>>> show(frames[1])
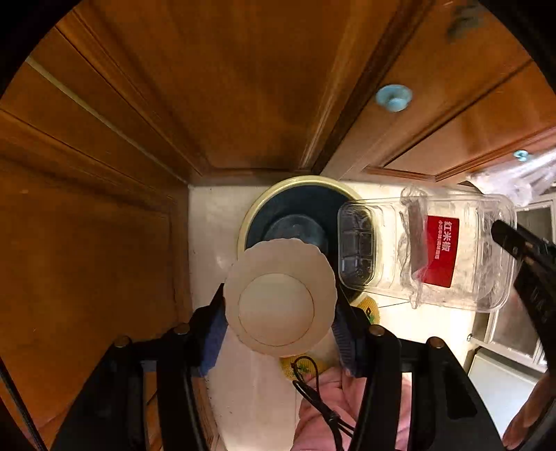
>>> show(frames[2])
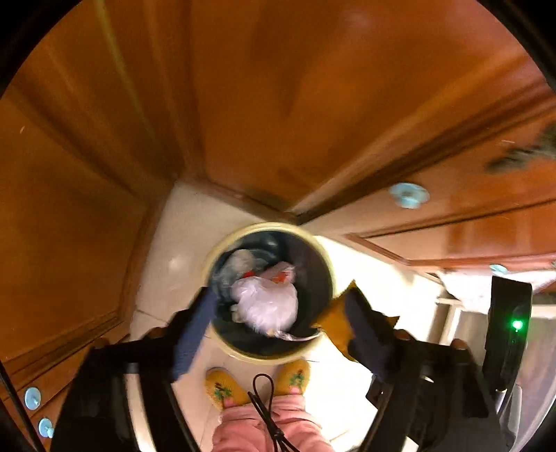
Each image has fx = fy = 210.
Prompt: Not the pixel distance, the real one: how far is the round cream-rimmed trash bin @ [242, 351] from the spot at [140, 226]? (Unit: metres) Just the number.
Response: 0.311

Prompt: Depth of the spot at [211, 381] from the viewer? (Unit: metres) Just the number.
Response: 0.452

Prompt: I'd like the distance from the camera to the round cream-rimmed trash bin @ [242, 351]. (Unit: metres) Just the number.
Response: 0.309

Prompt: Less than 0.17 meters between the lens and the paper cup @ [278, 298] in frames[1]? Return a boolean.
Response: true

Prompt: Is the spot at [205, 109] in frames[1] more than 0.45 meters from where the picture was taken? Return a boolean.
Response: false

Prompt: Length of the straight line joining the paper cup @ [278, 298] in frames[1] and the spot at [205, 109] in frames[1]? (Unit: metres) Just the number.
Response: 0.210

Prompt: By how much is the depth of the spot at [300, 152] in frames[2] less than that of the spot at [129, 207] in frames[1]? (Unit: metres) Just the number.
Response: 0.040

